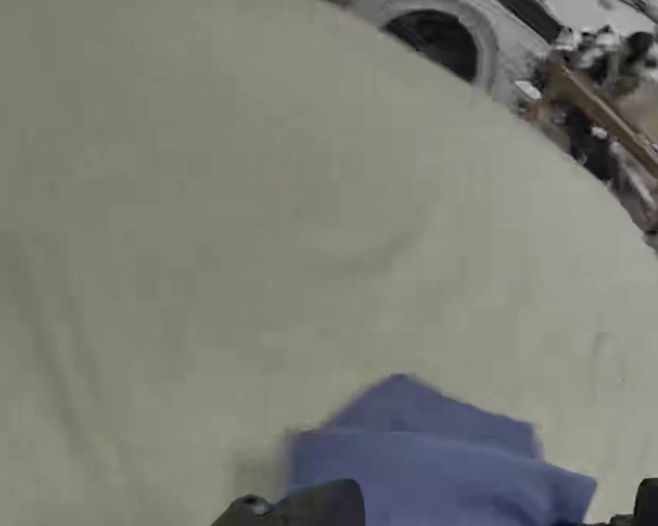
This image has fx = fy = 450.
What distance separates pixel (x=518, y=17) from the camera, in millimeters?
1139 mm
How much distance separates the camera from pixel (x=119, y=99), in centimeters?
31.4 cm
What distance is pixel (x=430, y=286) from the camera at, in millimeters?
361 mm
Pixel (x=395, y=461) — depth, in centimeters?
21.4 cm
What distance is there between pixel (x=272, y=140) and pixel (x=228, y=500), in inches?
11.2 in
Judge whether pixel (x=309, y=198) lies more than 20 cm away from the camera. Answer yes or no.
yes
